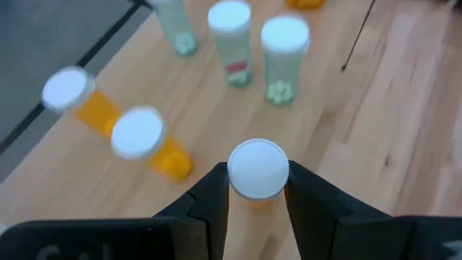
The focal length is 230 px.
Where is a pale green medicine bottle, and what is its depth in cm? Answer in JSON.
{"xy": [286, 29], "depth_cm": 13.1}
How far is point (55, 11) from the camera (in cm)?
182.9
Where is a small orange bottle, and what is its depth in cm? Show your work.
Pixel: (71, 94)
Opposite edges: (75, 115), (93, 78)
Apparent size = sqrt((93 - 75)^2 + (115 - 78)^2) = 41 px
True size ≈ 2.5 cm
Depth = focal length * true size / apparent size = 230 * 2.5 / 41 = 14.0 cm
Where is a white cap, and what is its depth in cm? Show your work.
Pixel: (257, 161)
Opposite edges: (228, 169), (289, 169)
Apparent size = 289 - 228 = 61 px
True size ≈ 2.6 cm
Depth = focal length * true size / apparent size = 230 * 2.6 / 61 = 9.8 cm
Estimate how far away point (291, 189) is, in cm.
9.2
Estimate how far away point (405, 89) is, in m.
0.333
